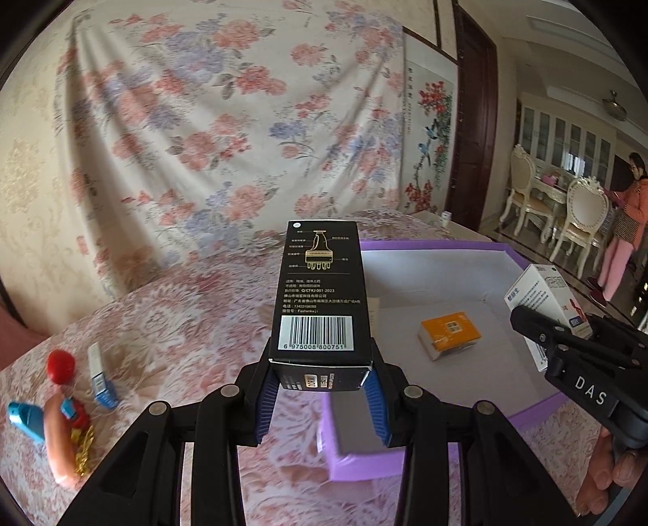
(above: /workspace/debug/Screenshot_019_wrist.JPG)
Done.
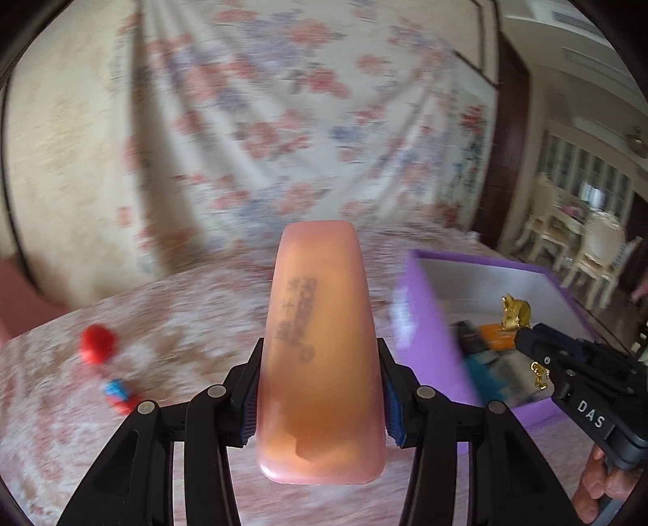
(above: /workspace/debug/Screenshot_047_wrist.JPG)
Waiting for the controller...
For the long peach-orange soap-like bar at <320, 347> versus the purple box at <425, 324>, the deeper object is the purple box.
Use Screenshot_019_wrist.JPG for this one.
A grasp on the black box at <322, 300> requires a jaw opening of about 0.037 meters.
